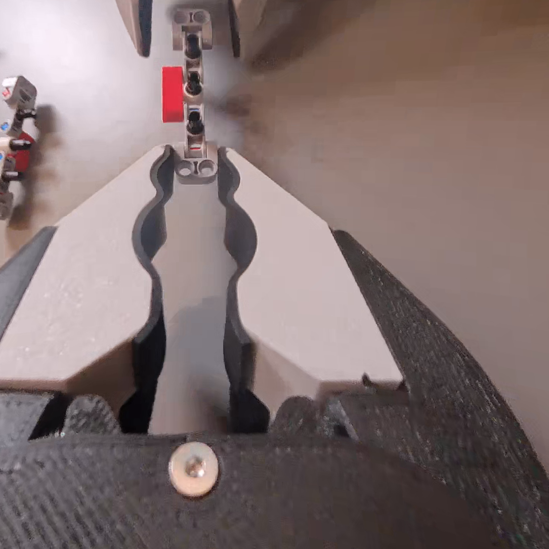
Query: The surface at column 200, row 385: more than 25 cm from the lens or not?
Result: No
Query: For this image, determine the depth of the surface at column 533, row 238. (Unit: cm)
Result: 14.9
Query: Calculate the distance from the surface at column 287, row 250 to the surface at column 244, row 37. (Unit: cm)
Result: 11.0
